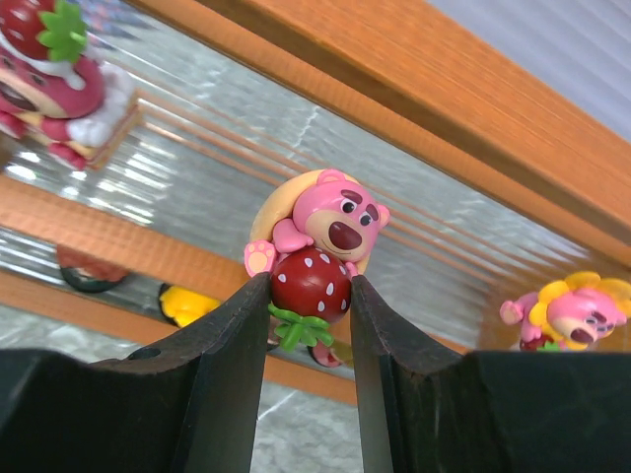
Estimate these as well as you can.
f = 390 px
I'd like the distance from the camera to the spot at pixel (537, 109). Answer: 0.084 m from the camera.
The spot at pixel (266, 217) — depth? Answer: Its depth is about 0.163 m.
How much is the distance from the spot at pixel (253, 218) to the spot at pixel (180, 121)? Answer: Roughly 0.107 m in a straight line.
